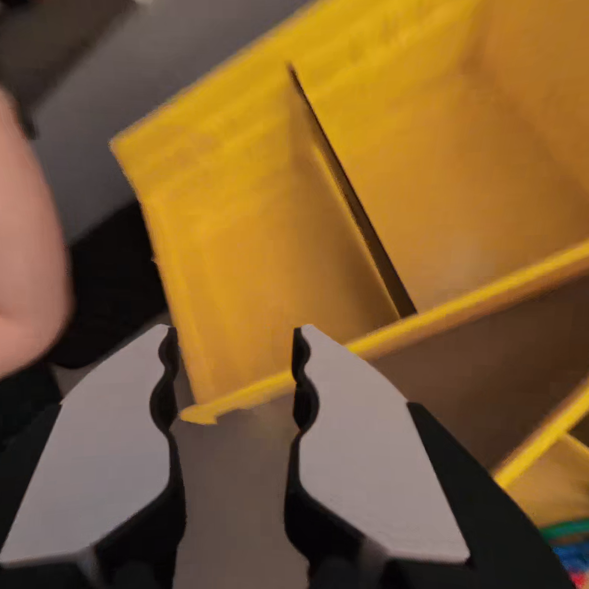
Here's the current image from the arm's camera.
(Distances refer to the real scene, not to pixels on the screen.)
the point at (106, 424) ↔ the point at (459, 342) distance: 25.3 cm.
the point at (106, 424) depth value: 7.9 cm.
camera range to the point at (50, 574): 4.9 cm.
